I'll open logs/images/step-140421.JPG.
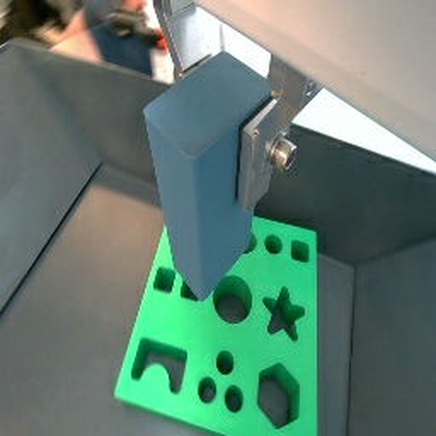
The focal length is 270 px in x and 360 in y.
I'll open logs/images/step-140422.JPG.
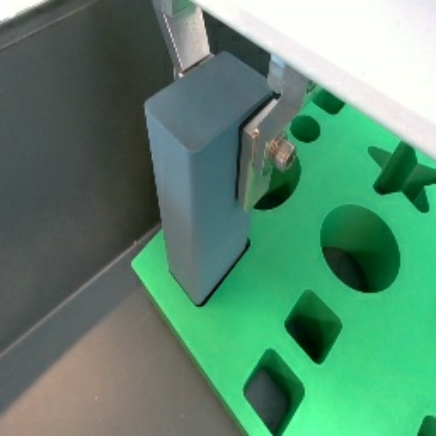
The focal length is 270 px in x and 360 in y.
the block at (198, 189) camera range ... 11.3 cm
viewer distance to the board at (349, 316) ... 16.4 cm
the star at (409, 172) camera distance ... 22.1 cm
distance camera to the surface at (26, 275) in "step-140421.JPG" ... 42.3 cm
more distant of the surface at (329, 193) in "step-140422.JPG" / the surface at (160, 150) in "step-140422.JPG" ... the surface at (329, 193) in "step-140422.JPG"
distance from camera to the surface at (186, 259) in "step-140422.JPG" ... 15.0 cm
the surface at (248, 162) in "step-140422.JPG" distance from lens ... 11.8 cm
